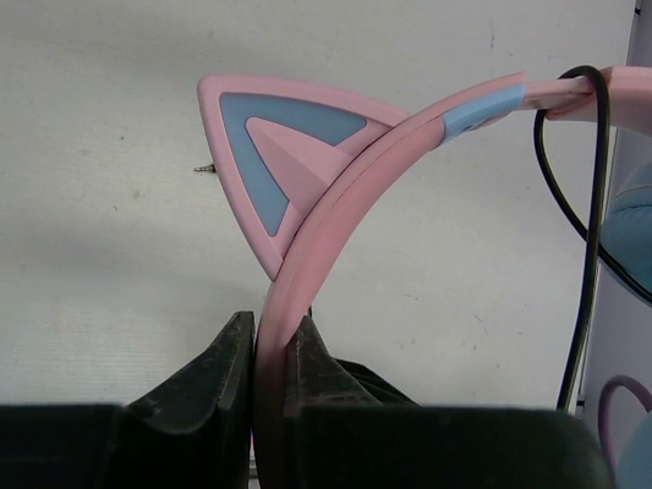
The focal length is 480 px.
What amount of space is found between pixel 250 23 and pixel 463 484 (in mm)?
455

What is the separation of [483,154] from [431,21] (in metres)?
0.161

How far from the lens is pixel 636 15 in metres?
0.783

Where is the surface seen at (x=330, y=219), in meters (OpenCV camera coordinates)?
(0.001, -0.006, 0.119)

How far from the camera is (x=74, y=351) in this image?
35.6 cm

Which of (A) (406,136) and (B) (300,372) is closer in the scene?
(B) (300,372)

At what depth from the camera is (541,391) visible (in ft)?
2.172

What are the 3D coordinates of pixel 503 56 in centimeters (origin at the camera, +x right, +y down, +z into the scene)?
(21.1, -22.4, 59.9)

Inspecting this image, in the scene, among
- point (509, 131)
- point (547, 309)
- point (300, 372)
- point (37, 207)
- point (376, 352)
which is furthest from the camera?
point (547, 309)

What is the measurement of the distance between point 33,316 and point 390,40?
42.3 cm

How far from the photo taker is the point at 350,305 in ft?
1.614

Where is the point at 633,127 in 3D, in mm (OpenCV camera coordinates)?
(86, -33, 142)

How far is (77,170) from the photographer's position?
35.6cm

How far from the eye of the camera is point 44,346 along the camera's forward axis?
345 mm

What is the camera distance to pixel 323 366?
9.7 centimetres

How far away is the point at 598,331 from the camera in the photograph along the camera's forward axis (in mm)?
762

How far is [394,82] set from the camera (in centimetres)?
51.3

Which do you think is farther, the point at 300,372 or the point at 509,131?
the point at 509,131

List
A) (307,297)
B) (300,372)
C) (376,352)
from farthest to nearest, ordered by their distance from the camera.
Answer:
1. (376,352)
2. (307,297)
3. (300,372)

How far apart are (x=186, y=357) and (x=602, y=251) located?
33.3cm

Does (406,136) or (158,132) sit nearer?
(406,136)

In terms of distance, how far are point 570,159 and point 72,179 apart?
61.8 centimetres

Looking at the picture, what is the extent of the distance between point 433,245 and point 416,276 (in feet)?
0.139
